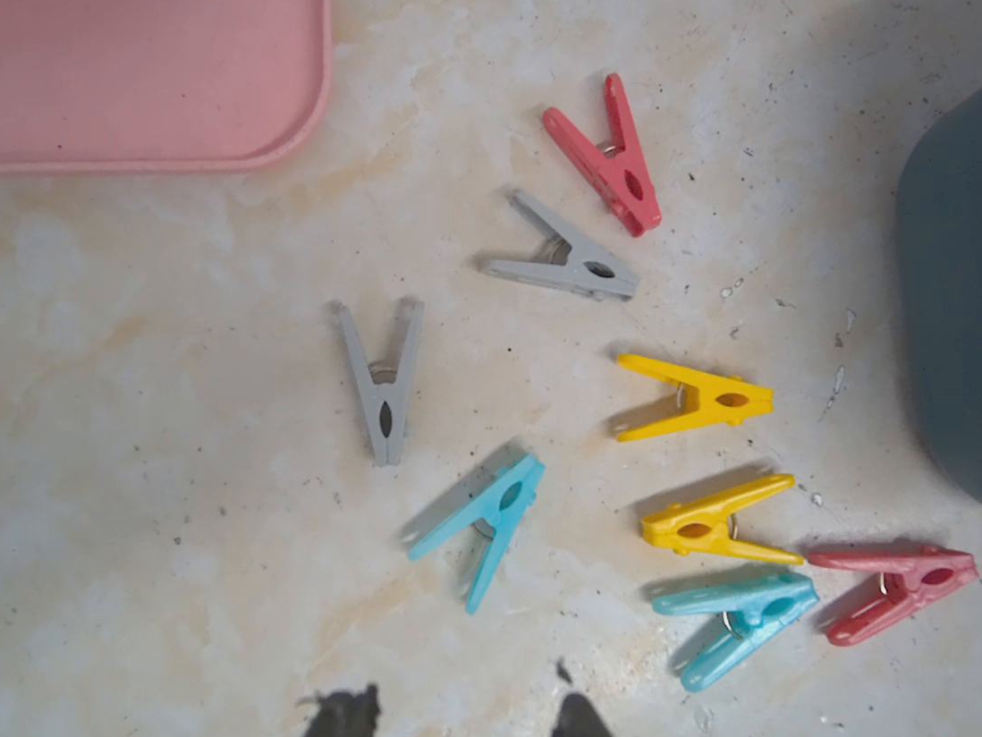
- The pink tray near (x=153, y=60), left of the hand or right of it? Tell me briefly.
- Confirmed: left.
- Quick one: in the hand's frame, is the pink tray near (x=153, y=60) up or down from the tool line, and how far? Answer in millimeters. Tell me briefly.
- The gripper should go 82 mm up.
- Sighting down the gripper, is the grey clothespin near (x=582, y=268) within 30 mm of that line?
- No.
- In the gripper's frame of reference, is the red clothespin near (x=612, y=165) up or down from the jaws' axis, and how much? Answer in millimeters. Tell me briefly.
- Move the gripper 51 mm up.
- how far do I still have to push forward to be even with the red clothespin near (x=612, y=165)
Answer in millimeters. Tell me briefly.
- The red clothespin near (x=612, y=165) is 159 mm ahead.
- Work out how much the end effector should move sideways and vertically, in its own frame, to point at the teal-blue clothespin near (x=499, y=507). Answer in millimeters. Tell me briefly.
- Go 22 mm right and 49 mm down.
